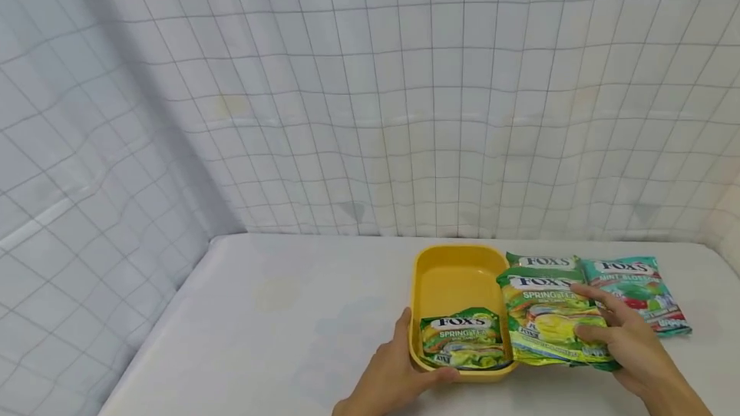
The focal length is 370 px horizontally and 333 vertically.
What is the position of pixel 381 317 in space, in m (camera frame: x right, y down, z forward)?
(0.021, 0.205, 0.645)

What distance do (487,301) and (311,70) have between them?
1.665ft

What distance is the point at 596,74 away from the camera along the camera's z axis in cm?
49.1

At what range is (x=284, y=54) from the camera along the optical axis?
54.5 centimetres

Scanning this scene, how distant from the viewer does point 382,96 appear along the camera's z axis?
568 mm

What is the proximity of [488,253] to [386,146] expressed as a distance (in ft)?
0.921

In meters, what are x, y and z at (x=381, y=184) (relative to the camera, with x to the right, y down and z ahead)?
(0.023, -0.050, 0.694)

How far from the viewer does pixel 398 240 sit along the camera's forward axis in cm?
78.5

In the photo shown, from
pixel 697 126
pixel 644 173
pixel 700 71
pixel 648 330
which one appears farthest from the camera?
pixel 644 173

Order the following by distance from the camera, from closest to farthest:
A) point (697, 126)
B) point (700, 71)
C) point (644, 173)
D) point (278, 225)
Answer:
1. point (700, 71)
2. point (697, 126)
3. point (644, 173)
4. point (278, 225)

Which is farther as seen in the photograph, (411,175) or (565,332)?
(411,175)

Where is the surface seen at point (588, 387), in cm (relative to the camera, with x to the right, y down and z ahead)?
(31.7, 28.9, 52.3)

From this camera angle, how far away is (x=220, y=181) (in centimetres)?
75.0

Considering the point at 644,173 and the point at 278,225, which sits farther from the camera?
the point at 278,225

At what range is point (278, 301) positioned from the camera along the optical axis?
0.699 meters

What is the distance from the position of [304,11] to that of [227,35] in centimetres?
12.7

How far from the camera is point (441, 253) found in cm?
65.1

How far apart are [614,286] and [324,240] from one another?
557mm

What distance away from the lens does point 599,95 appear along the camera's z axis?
0.515 m

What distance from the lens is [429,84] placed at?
551 mm

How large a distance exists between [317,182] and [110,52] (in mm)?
369

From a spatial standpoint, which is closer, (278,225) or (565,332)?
(565,332)

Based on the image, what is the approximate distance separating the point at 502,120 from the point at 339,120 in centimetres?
26.5
